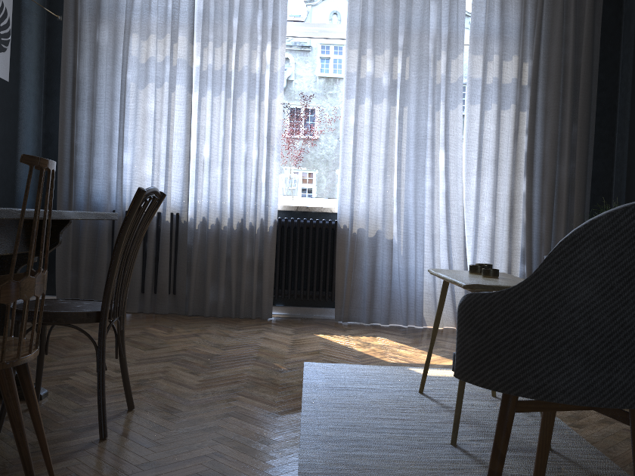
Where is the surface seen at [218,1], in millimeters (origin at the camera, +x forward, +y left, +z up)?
(4772, 708, 1681)

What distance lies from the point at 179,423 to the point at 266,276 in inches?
99.3

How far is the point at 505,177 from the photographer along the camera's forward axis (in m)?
4.84

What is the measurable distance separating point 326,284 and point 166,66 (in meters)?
1.96

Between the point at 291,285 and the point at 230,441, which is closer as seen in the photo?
the point at 230,441

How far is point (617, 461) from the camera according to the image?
2.16 metres

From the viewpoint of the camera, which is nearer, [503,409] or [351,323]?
[503,409]

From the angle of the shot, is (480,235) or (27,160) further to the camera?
(480,235)

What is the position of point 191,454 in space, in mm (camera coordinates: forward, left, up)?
(2034, 383, -659)

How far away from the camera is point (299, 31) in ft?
17.0

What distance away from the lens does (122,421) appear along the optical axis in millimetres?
2320

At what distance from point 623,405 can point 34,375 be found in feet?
7.92

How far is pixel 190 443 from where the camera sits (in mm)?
2136

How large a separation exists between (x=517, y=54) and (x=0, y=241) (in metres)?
3.85

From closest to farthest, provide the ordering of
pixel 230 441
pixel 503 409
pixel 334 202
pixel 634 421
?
pixel 634 421 < pixel 503 409 < pixel 230 441 < pixel 334 202

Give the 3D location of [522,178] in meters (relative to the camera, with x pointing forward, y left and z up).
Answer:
(4.82, -1.47, 0.43)

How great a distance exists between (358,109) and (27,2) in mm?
2428

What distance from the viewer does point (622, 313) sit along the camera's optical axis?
1.41 meters

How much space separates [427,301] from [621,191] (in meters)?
1.64

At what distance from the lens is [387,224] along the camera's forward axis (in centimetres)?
481

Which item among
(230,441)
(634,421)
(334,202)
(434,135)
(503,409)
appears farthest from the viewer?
(334,202)

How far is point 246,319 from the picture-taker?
479cm

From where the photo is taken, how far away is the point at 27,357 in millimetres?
1599
